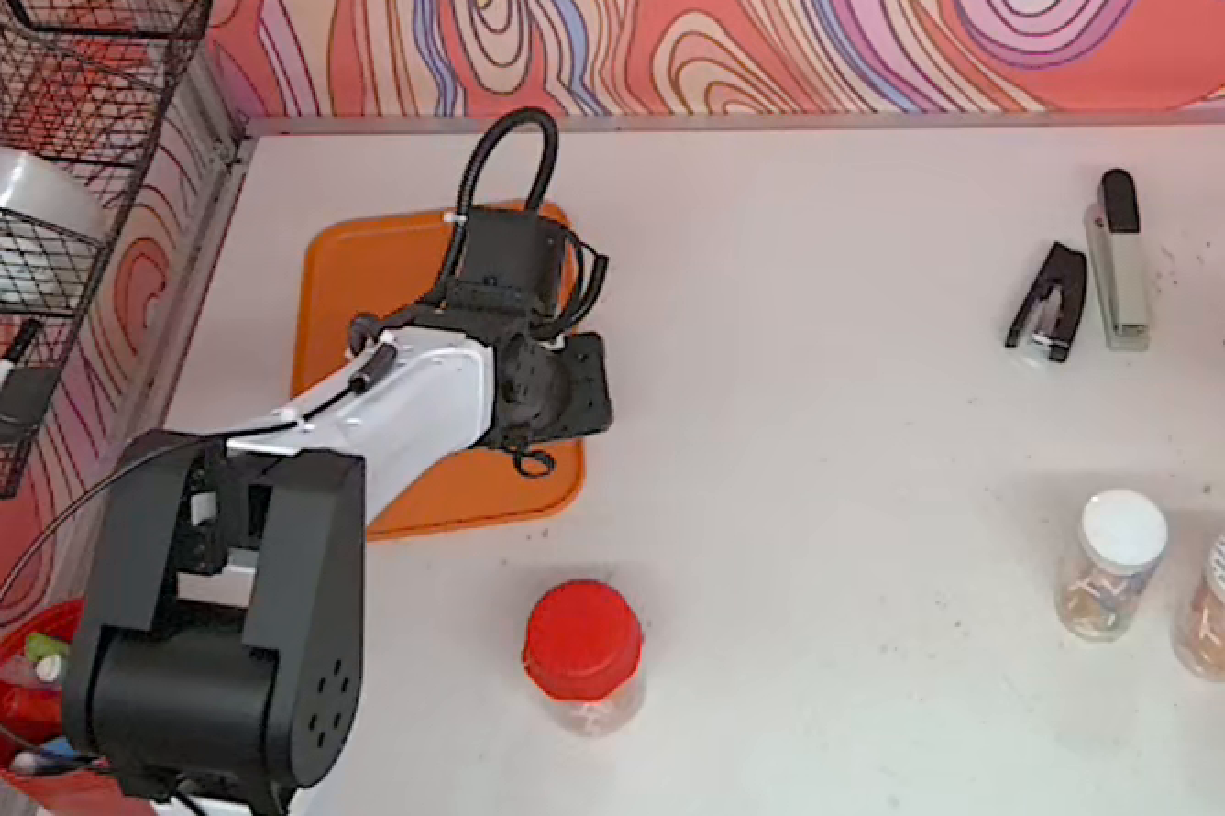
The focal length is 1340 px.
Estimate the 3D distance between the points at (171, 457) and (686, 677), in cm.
47.6
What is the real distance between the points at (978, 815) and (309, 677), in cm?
49.8
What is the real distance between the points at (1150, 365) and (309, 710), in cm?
73.5
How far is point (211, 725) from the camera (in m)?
0.49
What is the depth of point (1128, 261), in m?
1.08
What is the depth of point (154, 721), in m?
0.50
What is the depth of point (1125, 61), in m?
1.22
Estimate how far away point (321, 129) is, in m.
1.26
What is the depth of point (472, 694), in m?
0.90
